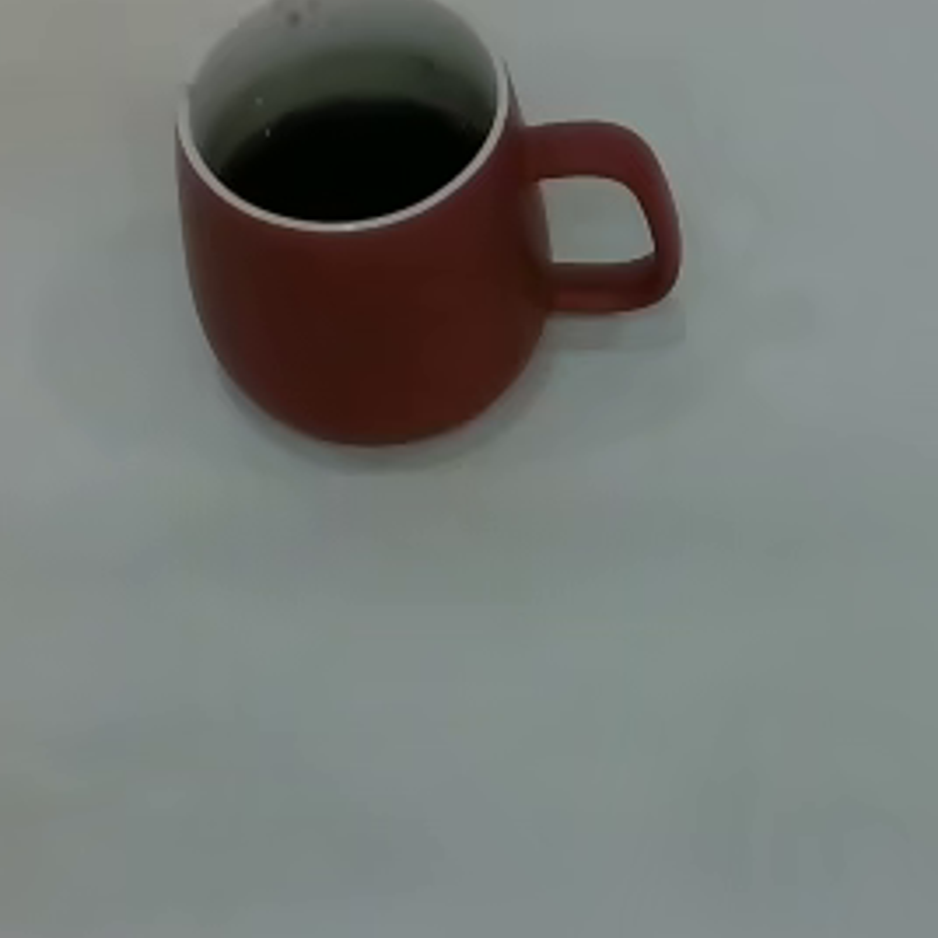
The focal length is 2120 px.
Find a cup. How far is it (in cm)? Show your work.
Position in the image: (372, 229)
Edges: (271, 0), (514, 381)
Size in pixels = √((514 - 271)² + (381 - 0)²) = 452 px
Actual size ≈ 11.3 cm
Distance = focal length × actual size / size in pixels = 2120 × 11.3 / 452 = 53.0 cm
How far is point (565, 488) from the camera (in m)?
0.56
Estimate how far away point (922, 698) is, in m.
0.54
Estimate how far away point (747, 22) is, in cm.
64.9
